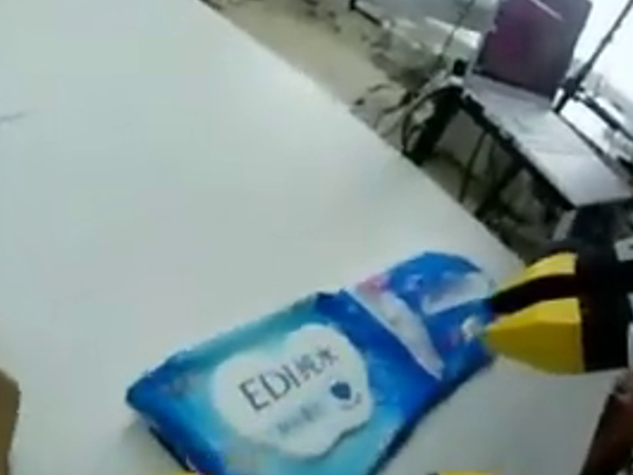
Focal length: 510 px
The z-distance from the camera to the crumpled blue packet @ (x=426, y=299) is 14.6 in.
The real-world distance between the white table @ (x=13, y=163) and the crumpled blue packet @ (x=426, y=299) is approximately 13.8 in.
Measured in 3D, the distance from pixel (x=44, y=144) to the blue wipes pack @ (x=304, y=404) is 12.6 in.
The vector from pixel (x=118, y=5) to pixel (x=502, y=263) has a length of 27.0 in.
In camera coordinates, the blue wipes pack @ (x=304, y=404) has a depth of 10.8 in.
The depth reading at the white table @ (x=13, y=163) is 14.3 in.
